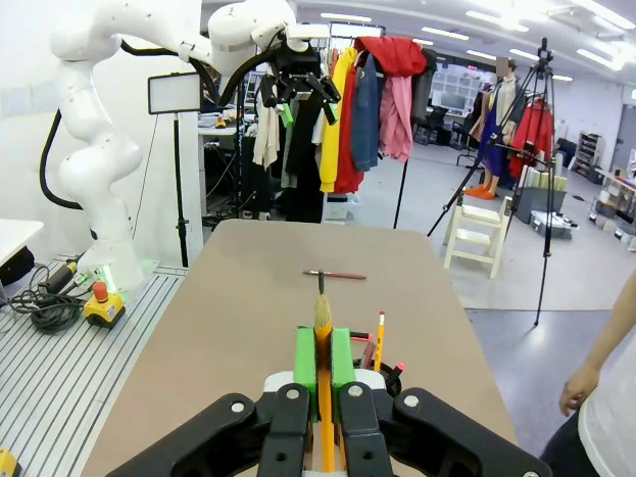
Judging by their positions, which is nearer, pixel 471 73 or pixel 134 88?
pixel 134 88

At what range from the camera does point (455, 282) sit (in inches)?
103.99

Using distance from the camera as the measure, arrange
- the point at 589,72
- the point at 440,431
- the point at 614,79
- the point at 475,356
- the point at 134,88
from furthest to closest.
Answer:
1. the point at 589,72
2. the point at 614,79
3. the point at 134,88
4. the point at 475,356
5. the point at 440,431

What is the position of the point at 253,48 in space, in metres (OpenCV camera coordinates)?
(-0.130, -0.387, 0.680)

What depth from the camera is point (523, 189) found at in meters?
3.76

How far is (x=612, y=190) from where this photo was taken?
4600 millimetres

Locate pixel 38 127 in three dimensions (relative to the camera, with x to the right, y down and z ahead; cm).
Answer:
(-145.4, -59.4, 147.9)

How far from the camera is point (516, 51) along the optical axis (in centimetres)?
559.4

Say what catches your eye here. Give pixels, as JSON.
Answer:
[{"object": "yellow pencil", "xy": [324, 319]}]

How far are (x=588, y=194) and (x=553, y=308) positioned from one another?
15.410 feet

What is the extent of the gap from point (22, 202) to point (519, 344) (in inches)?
121.94

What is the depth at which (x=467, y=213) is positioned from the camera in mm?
2622

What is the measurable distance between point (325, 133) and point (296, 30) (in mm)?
1333

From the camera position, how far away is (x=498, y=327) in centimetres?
217.6

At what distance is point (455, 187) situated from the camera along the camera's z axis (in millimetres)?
4782

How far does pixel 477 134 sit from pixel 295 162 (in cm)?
411.5

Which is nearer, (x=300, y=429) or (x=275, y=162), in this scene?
(x=300, y=429)

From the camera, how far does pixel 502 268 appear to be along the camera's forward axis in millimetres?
2884
